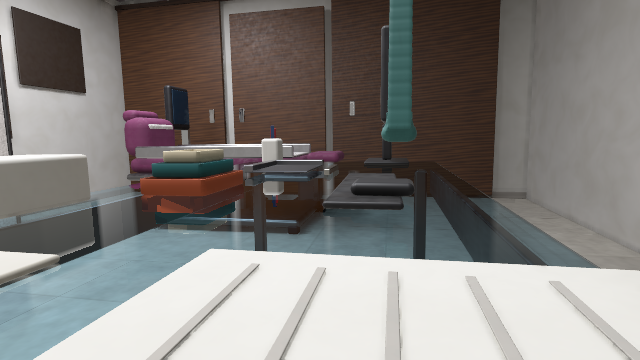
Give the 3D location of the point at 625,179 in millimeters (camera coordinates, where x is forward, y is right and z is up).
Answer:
(2759, 2350, 4)

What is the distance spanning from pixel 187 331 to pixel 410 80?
0.430m

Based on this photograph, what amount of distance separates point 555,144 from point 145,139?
4.404m

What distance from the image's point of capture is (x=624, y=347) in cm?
18.7

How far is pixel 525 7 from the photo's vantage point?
454.3cm

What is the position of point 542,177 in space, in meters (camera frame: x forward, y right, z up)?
(4.289, 2.660, 0.030)

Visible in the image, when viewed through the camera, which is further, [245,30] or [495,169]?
[245,30]

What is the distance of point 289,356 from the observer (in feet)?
0.614

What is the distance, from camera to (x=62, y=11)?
4.685 m

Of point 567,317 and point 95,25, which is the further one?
point 95,25

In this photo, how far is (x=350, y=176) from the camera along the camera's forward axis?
923 mm

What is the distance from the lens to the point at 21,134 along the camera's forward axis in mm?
4182

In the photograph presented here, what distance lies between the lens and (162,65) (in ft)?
18.029

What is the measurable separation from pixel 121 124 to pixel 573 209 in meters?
6.186

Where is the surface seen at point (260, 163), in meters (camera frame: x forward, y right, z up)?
(1.166, -0.193, 0.054)

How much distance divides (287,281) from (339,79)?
16.224 ft

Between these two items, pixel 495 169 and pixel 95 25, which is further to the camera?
pixel 95 25

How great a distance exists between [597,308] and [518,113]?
517.9 centimetres

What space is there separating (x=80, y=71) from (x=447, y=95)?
497.9 centimetres

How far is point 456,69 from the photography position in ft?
15.355

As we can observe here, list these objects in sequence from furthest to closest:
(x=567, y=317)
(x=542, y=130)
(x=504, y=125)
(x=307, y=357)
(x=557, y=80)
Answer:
(x=504, y=125)
(x=542, y=130)
(x=557, y=80)
(x=567, y=317)
(x=307, y=357)

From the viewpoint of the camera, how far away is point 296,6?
5.105 m

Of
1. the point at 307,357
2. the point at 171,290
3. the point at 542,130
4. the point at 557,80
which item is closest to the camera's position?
the point at 307,357
